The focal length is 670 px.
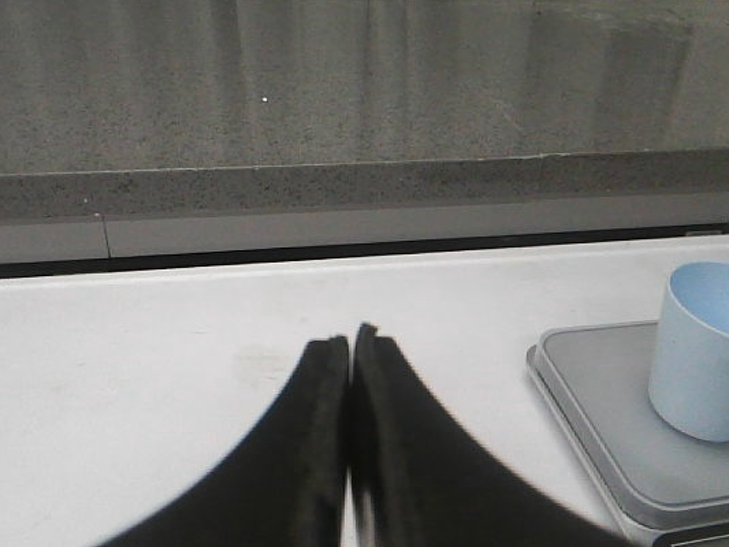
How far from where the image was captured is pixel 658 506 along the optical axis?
0.365 m

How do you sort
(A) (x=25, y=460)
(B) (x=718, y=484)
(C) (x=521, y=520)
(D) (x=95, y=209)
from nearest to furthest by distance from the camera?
(C) (x=521, y=520)
(B) (x=718, y=484)
(A) (x=25, y=460)
(D) (x=95, y=209)

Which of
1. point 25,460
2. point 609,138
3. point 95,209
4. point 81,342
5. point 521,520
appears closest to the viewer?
point 521,520

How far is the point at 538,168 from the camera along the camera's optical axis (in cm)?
58.5

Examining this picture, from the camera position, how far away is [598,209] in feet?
2.090

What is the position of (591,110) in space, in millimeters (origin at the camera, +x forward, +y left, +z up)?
(672, -228, 164)

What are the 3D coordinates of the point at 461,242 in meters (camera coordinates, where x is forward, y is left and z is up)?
(0.631, -0.091, 0.029)

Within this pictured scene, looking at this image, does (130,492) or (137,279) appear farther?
(137,279)

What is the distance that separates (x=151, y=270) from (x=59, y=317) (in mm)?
91

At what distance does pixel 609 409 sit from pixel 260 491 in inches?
15.19

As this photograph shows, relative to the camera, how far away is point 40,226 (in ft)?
1.793

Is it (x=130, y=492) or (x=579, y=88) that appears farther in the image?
(x=579, y=88)

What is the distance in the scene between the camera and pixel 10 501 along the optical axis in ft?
1.276

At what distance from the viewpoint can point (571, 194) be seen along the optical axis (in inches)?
24.28

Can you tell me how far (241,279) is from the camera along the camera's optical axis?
1.880 feet

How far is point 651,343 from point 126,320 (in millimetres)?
384

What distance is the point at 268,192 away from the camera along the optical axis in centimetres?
55.3

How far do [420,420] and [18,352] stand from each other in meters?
0.476

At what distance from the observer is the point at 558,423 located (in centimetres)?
45.7

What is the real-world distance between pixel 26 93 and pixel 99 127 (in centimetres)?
12.6

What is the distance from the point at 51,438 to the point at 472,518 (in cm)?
42.1

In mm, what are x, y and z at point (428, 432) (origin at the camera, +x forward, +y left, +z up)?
(87, -8, -20)
